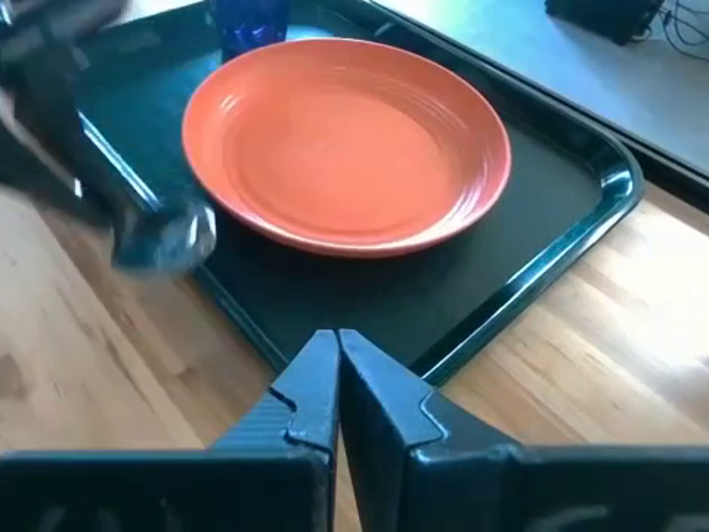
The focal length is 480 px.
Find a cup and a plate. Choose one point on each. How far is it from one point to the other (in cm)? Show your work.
Cup: at (251, 21), depth ≈ 46.5 cm
Plate: at (347, 142), depth ≈ 40.5 cm
Difference across the image ≈ 15.9 cm
Depth difference = 46.5 - 40.5 = 6.0 cm
Total distance = sqrt(difference across the image^2 + depth difference^2) = sqrt(15.9^2 + 6.0^2) = 17.0 cm
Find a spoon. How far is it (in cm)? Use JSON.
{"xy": [166, 241], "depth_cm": 22.1}
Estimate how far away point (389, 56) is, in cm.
42.4
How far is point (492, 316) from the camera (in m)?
0.291
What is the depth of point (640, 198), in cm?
36.0
